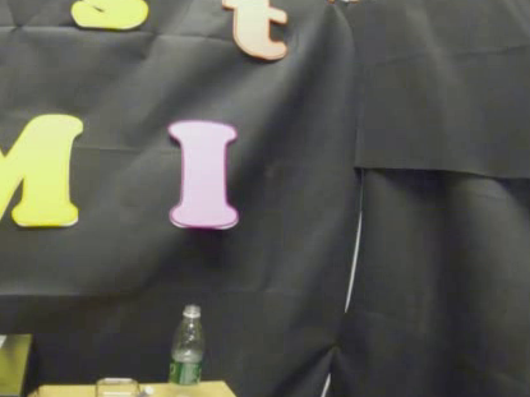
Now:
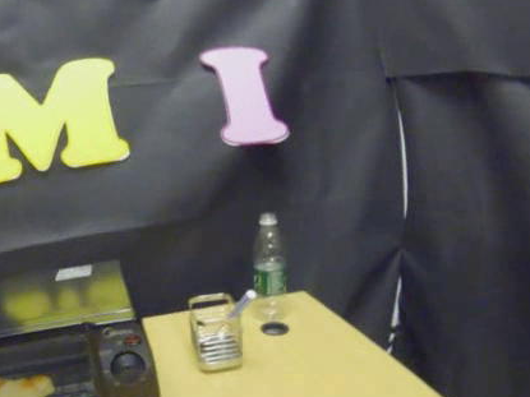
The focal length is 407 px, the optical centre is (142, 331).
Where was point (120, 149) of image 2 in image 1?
[69, 215]
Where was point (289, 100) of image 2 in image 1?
[248, 183]
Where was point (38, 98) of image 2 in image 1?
[3, 149]
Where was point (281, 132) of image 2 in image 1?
[230, 218]
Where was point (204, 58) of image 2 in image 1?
[173, 129]
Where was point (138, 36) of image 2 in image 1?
[115, 96]
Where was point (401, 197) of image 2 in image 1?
[345, 294]
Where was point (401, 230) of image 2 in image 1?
[338, 328]
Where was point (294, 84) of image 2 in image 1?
[258, 167]
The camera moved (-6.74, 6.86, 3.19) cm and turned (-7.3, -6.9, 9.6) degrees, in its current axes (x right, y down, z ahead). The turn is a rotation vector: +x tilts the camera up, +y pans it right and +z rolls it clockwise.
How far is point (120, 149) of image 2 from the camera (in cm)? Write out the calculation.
Same point in image 1: (69, 215)
Lens distortion: too large to triangulate
Depth ≈ 80.6 cm
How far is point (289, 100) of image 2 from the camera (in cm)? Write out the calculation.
Same point in image 1: (248, 183)
Lens distortion: too large to triangulate
Depth ≈ 79.1 cm
